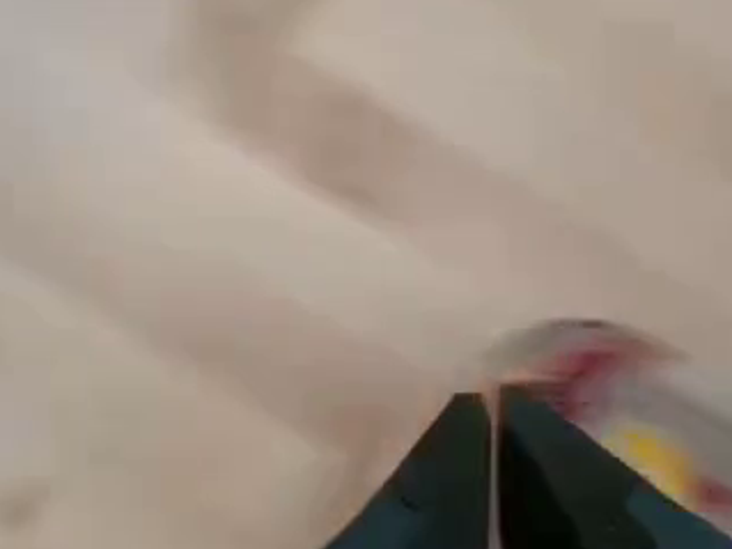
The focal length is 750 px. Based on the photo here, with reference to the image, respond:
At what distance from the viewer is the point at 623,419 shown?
30.8cm

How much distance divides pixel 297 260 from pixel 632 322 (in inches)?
5.72

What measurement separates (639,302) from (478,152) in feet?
0.31

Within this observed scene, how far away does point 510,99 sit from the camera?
32.0 cm

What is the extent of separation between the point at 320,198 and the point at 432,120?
0.06 m

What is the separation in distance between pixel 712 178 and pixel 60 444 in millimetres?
299

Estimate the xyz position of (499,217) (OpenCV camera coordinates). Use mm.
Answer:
(57, -24, 316)

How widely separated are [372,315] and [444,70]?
0.361ft

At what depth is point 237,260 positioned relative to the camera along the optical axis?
12.48 inches

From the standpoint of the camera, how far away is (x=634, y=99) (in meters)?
0.32

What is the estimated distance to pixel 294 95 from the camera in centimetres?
32.2

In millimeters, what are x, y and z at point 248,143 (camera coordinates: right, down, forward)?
(-49, -55, 321)

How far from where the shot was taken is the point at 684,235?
1.030ft

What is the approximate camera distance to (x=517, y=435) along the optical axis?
0.282ft

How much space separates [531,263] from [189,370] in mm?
151

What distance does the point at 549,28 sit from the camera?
0.32 metres

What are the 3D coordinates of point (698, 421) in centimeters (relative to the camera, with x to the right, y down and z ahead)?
(14.3, 6.3, 30.7)

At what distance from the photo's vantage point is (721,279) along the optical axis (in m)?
0.31
